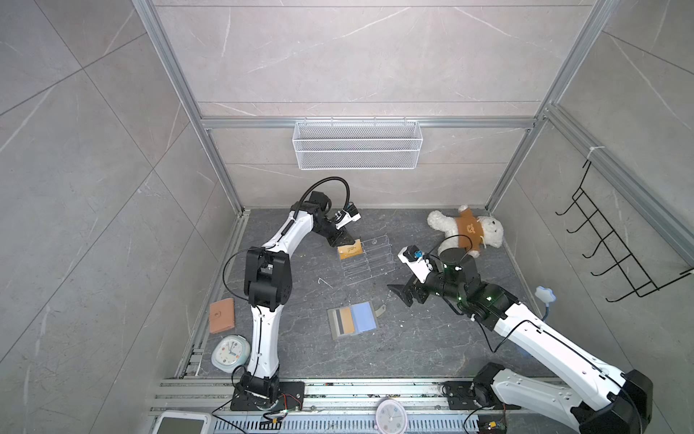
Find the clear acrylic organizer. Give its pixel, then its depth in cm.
(377, 258), 101.9 cm
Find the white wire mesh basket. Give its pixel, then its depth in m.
(326, 148), 0.900 m
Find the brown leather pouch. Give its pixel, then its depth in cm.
(222, 311), 89.5 cm
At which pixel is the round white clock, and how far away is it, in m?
(391, 416), 0.700 m
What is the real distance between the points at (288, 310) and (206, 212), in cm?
49.4
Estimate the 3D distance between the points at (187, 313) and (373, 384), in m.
0.66
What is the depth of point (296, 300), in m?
0.94
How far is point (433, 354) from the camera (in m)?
0.83
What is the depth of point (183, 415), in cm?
67.8
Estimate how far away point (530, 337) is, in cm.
47.2
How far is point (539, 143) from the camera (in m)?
0.98
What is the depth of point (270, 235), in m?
1.14
